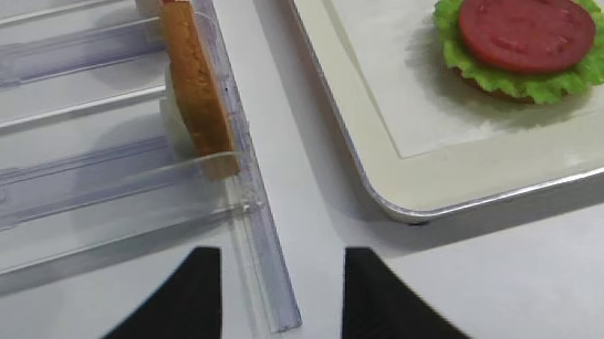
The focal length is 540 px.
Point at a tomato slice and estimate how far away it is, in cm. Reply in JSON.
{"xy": [521, 28], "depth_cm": 34.3}
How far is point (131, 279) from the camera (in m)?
0.299
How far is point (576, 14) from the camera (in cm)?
34.8
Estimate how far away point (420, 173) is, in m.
0.322
